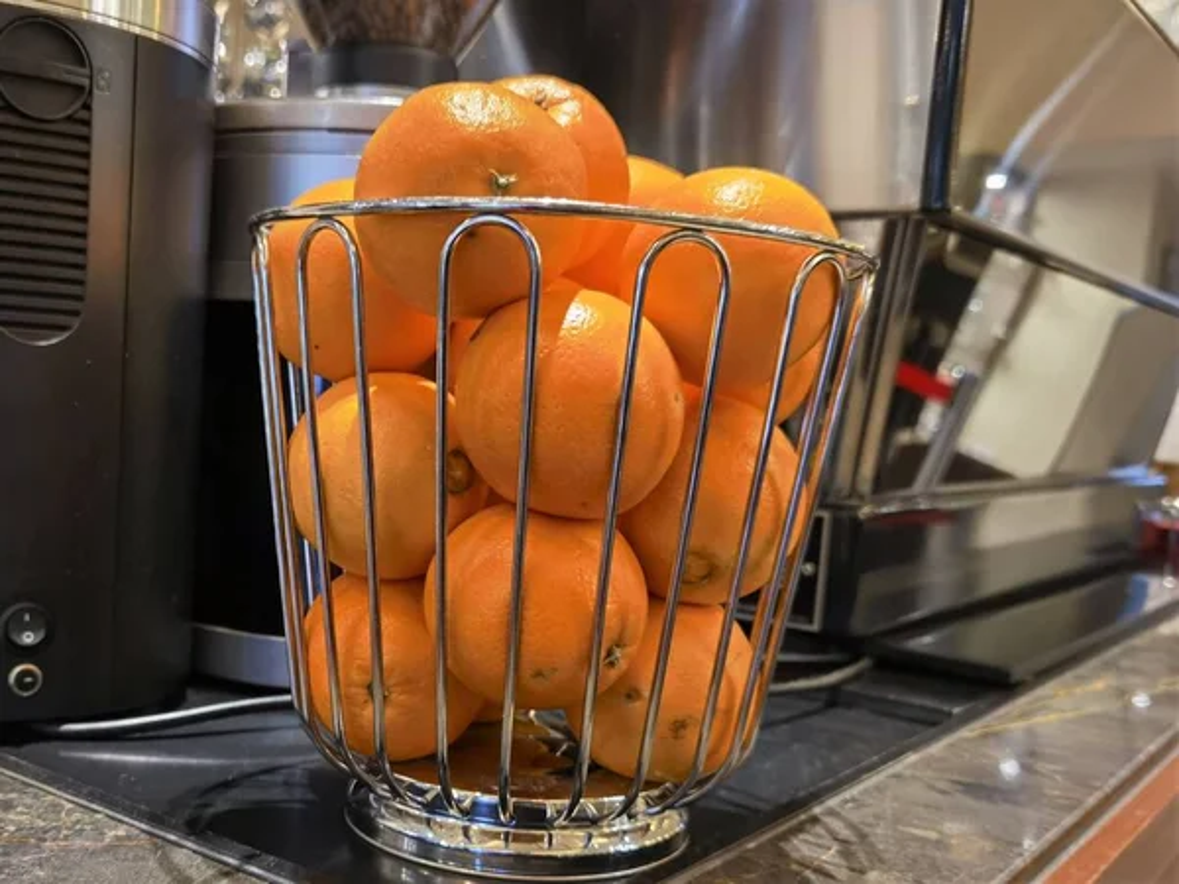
The real-world width of the orange seen at (x=466, y=167) is close to 0.077 metres.
The vertical wire rod seen at (x=523, y=497) appears at a camera distance of 0.570 metres.
The actual distance between the basket base ring seen at (x=513, y=841) and the pile of orange seen at (x=564, y=425) is close to 0.149 metres.
